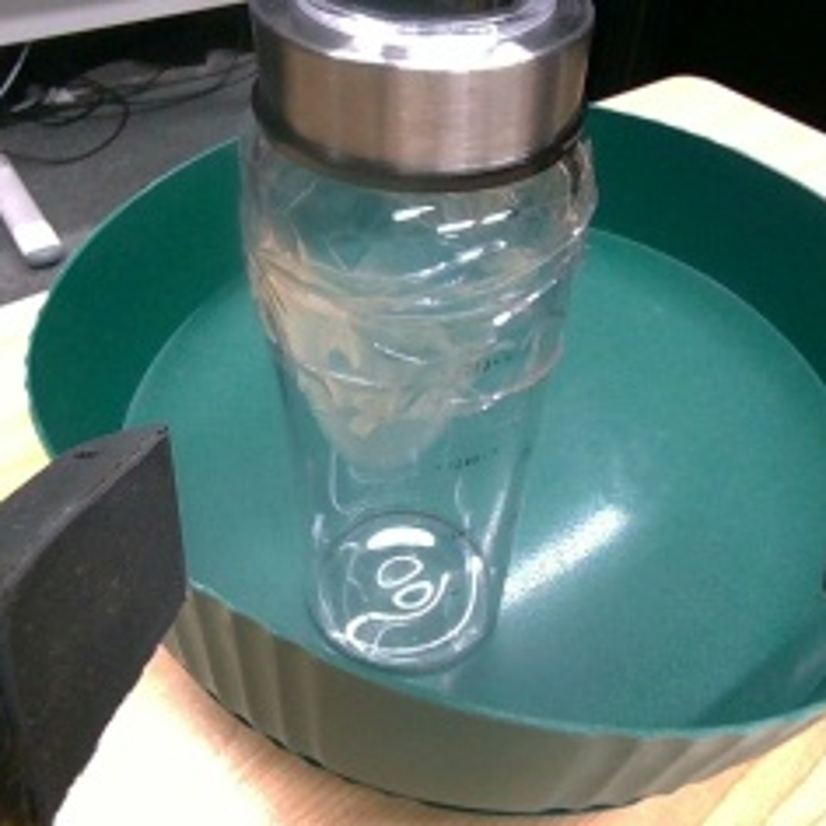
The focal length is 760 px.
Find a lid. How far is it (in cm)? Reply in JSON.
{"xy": [418, 92], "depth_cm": 9.7}
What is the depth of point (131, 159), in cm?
168.0
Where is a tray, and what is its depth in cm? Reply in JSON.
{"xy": [757, 334], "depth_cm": 31.6}
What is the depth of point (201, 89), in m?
1.924
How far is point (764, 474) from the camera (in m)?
0.269
